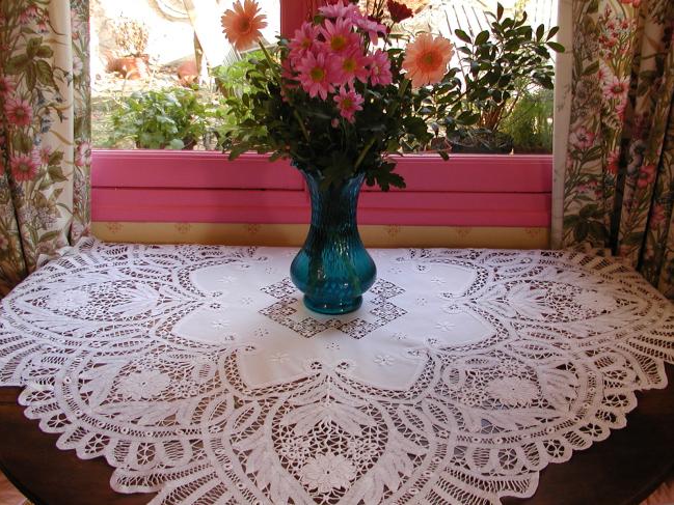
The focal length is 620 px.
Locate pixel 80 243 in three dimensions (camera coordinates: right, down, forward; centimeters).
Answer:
(-61, -2, 147)

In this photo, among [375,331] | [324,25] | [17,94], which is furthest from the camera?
[17,94]

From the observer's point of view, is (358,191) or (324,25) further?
(358,191)

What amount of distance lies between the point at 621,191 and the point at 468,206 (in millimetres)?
353

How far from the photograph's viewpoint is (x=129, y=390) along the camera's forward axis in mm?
941

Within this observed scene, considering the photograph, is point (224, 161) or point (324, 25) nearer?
point (324, 25)

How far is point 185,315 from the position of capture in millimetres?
1169

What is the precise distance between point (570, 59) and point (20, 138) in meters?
1.22

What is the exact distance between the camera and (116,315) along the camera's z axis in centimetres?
116

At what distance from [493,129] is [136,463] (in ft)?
3.83

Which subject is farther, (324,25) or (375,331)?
(375,331)

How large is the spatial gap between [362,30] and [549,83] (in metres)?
0.42

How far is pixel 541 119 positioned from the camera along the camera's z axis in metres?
1.55

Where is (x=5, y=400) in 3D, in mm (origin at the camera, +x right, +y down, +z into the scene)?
(-487, 218, 909)

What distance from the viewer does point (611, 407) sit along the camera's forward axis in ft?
2.99

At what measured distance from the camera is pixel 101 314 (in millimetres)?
1161

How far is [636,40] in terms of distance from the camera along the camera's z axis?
1333 mm

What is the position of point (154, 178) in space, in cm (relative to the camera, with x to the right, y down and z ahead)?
(-46, -18, 154)

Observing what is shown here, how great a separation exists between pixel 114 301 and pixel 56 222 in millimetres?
338

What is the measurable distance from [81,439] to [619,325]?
0.92 meters

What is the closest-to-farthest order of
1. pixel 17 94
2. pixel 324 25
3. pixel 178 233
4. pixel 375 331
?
1. pixel 324 25
2. pixel 375 331
3. pixel 17 94
4. pixel 178 233

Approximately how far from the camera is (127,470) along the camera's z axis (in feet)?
2.57

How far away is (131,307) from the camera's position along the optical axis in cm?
119
